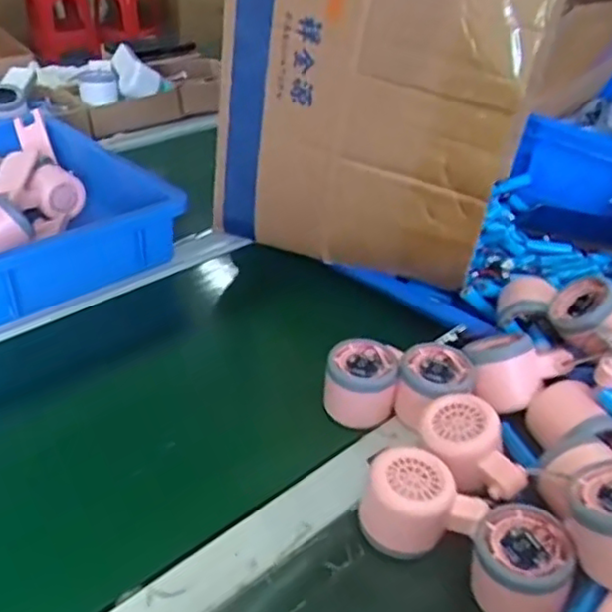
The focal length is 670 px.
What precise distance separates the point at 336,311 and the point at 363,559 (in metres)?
0.364

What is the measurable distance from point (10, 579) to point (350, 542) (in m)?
0.570

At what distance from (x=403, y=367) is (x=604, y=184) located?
1.460ft

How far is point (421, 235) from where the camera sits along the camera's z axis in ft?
1.995

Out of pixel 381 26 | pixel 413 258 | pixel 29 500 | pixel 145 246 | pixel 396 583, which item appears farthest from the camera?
pixel 29 500

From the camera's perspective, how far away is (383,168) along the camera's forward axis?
0.582 meters

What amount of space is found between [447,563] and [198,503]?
54.1 centimetres

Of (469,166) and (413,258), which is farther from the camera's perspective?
(413,258)

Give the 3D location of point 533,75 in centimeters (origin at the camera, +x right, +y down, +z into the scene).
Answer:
(26.7, -27.0, 78.6)

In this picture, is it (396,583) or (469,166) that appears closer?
(396,583)

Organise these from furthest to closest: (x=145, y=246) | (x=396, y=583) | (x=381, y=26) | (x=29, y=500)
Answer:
(x=29, y=500), (x=145, y=246), (x=381, y=26), (x=396, y=583)

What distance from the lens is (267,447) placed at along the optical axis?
900 mm

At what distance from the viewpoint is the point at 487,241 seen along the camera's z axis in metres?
0.722

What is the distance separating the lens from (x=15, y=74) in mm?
1051

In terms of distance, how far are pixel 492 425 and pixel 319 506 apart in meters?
0.136

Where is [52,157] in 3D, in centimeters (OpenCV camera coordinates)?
(-32.8, -19.2, 85.2)

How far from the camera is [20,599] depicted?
0.837 metres

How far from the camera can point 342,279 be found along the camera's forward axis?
0.742 metres

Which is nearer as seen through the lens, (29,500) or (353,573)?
(353,573)

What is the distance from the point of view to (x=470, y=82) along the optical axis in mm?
516

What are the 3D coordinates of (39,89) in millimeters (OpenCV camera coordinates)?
(-445, -362, 1097)

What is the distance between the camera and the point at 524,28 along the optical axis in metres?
0.511

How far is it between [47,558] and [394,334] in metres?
0.528
